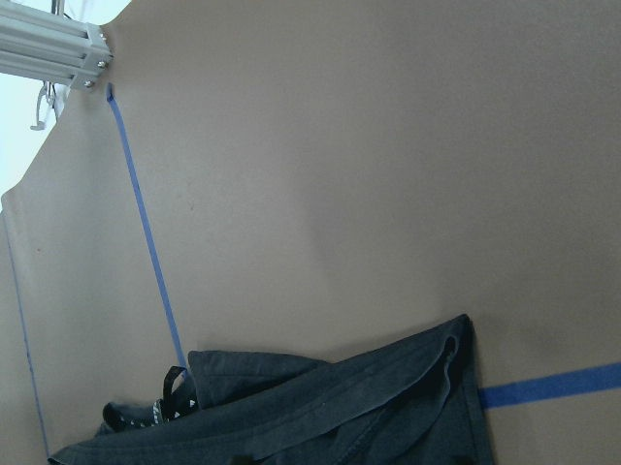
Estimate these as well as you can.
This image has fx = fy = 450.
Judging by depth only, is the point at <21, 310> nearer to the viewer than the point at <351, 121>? no
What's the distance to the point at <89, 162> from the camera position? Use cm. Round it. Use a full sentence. The camera is separated from the point at <89, 162> by 50 centimeters.
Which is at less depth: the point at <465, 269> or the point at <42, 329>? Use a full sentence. Of the point at <465, 269> and the point at <42, 329>, the one in front from the camera's view is the point at <465, 269>.
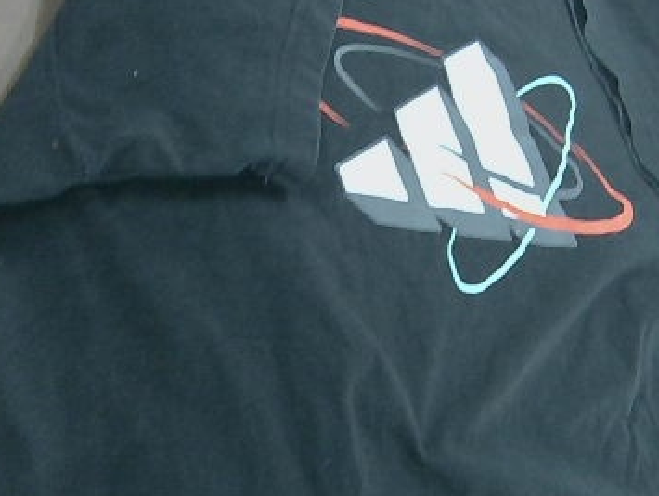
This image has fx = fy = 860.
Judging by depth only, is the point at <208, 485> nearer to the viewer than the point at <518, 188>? yes
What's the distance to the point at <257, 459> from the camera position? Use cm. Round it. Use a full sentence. The camera is separated from the point at <257, 459> by 34 centimeters.
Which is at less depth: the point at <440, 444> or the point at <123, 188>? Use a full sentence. Of the point at <440, 444> and the point at <123, 188>, the one in front from the camera's view is the point at <123, 188>.
